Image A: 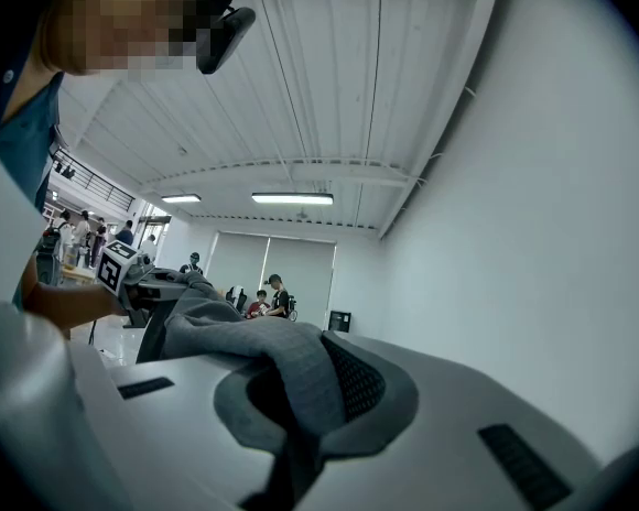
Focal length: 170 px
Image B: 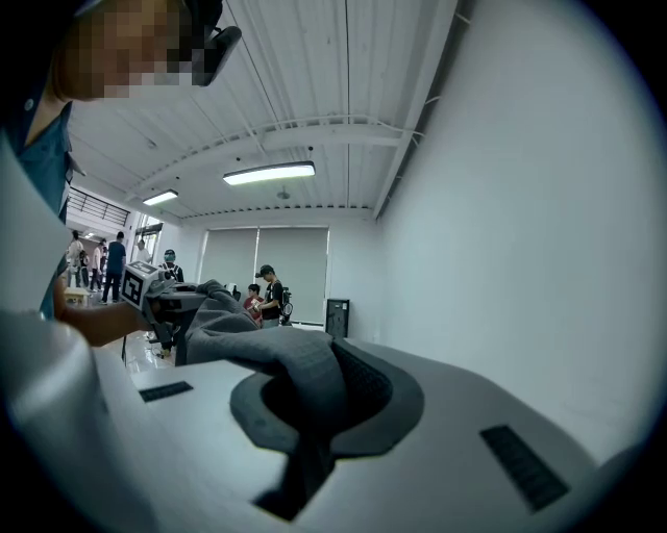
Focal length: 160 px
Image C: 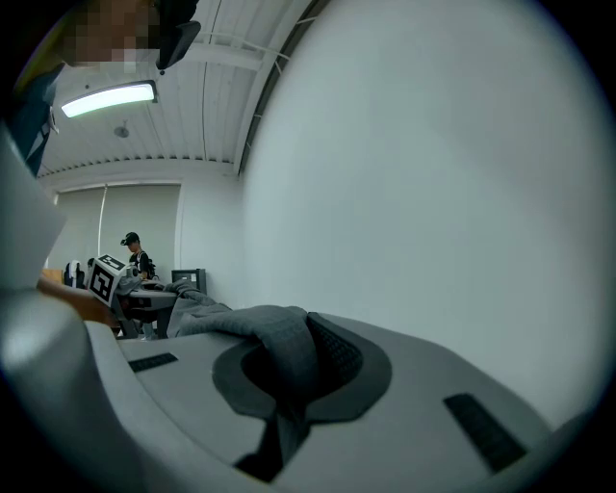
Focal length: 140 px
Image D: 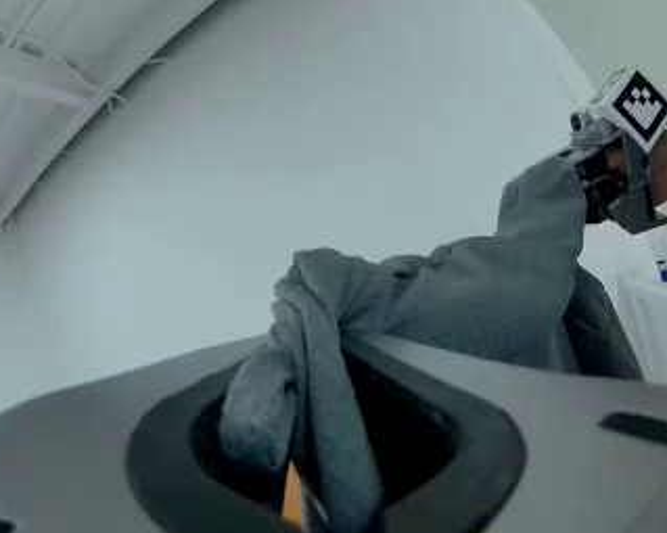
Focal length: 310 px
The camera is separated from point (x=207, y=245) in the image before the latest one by two hundred five centimetres.
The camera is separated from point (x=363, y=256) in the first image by three hundred sixty-one centimetres.
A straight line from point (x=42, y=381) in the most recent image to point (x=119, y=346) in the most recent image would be one hundred thirty-four centimetres long.
